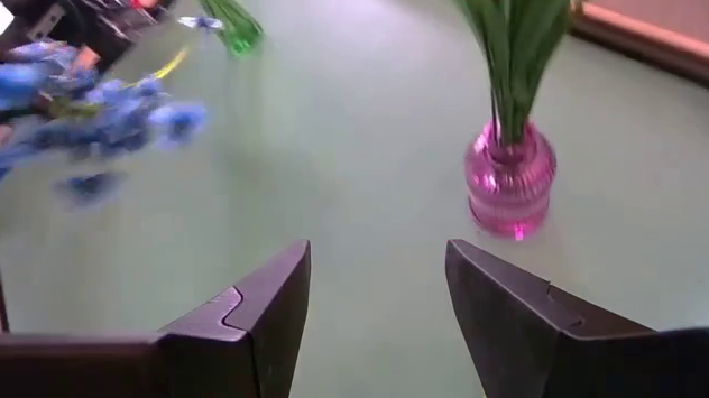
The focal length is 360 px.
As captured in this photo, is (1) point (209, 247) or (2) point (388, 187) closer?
(2) point (388, 187)

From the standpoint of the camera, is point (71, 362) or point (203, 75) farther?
point (203, 75)

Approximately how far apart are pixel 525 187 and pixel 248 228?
1.009 feet

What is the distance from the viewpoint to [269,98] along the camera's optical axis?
0.499 metres

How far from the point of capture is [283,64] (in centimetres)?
51.3

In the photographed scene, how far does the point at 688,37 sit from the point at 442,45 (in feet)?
0.722

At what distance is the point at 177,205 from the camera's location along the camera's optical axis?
488 mm

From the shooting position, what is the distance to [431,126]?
0.387m

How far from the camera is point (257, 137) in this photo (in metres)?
0.479

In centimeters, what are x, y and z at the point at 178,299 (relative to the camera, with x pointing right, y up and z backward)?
(-20.9, -12.0, -43.0)

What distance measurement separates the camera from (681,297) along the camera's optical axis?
25.6 cm

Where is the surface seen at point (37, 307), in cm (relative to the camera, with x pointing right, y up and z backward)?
(-46.1, -15.8, -52.0)

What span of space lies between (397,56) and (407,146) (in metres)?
0.127

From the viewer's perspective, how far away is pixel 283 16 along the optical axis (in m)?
0.555

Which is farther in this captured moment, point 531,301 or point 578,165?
point 578,165

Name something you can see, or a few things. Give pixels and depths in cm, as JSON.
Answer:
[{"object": "pink vase", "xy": [510, 182], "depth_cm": 23.8}]

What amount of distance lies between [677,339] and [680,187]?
324mm

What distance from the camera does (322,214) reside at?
0.398 meters
